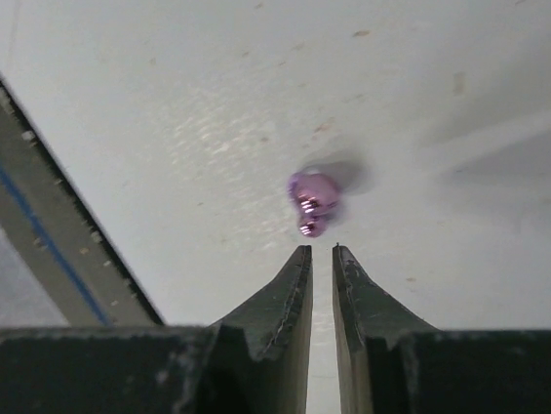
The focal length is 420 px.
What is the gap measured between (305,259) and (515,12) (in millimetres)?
94

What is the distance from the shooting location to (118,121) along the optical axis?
0.232 m

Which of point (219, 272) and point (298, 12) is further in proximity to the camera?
point (219, 272)

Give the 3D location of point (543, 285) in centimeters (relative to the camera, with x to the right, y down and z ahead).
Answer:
(9.9, 2.9, 14.4)

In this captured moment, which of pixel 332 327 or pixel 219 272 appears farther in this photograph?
pixel 219 272

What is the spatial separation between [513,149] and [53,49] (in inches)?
9.04

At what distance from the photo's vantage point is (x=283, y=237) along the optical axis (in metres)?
0.205

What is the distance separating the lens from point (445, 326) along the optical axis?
17.6cm

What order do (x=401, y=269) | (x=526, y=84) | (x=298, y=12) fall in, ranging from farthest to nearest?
(x=401, y=269), (x=298, y=12), (x=526, y=84)

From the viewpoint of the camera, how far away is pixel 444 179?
14.7 centimetres

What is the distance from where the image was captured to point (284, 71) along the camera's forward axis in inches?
6.46

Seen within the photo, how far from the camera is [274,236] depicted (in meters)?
0.208

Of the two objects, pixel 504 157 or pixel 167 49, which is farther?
pixel 167 49

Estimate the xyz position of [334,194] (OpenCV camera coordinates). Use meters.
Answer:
(0.025, -0.005, 0.174)

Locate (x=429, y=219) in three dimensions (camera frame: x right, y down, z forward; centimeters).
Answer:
(6.0, 0.5, 15.8)

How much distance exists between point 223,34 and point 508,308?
158mm

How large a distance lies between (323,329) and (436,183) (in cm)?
10.8

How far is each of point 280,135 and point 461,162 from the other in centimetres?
7.5

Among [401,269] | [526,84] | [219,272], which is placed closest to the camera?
[526,84]

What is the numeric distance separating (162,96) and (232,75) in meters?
0.045

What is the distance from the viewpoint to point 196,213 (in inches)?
9.12

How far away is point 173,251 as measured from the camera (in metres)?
0.260

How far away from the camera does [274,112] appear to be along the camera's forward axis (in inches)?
6.89
